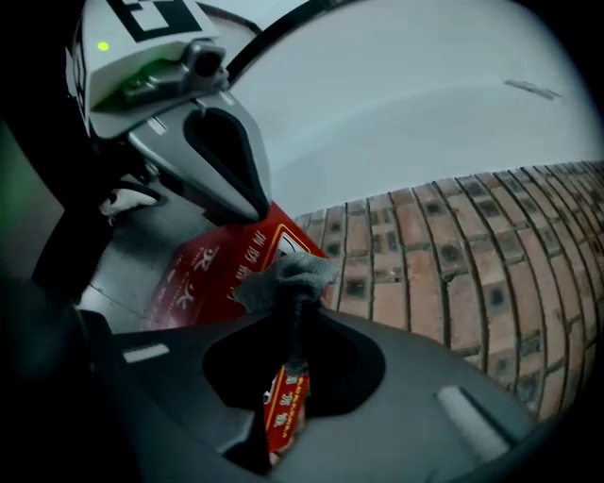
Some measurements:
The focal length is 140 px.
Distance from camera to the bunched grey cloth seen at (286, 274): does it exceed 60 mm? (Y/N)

Y.

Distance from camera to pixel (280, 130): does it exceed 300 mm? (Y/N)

Y.

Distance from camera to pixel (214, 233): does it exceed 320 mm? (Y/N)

N.

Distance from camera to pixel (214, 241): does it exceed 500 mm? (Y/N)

N.

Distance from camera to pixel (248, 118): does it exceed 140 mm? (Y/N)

N.

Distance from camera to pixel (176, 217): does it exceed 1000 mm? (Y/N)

N.

